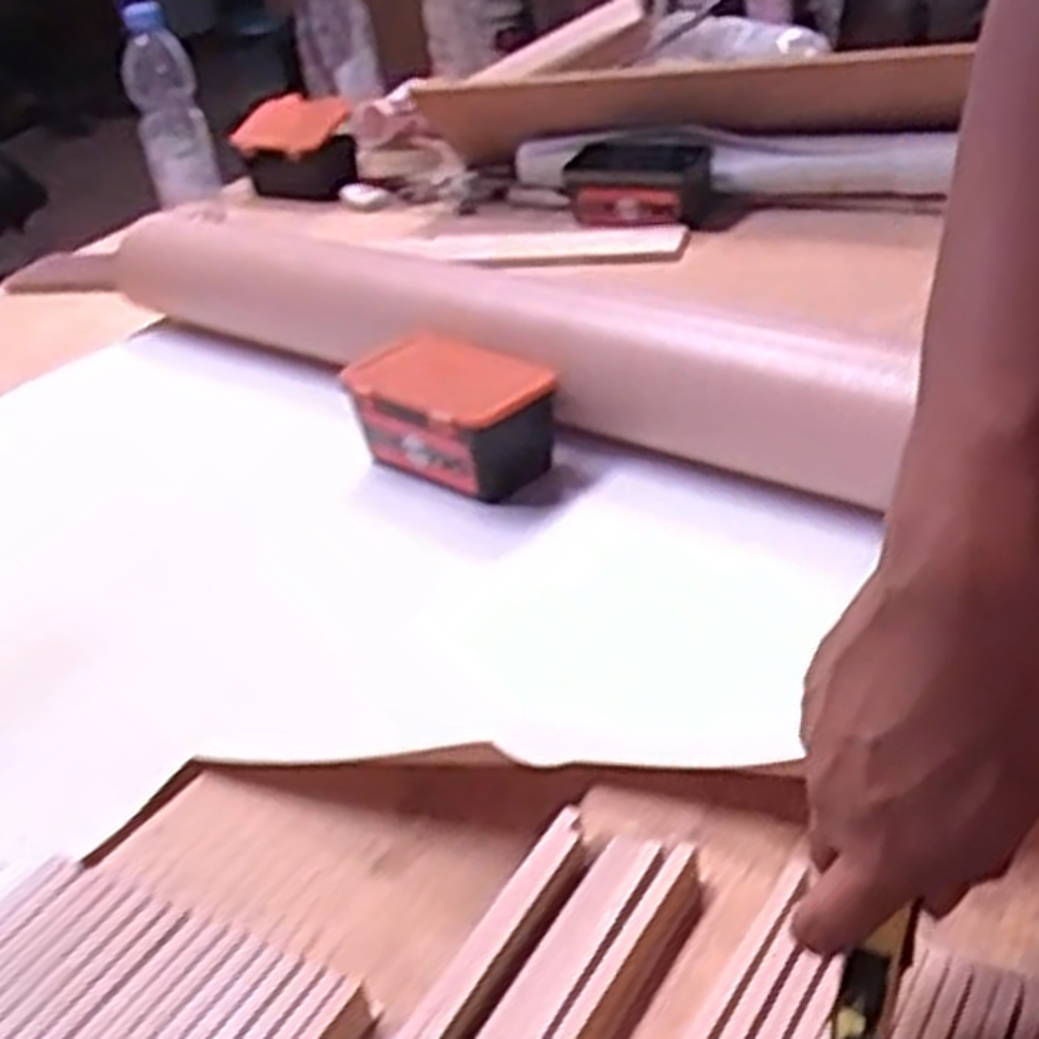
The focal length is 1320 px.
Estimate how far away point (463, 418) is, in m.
0.86
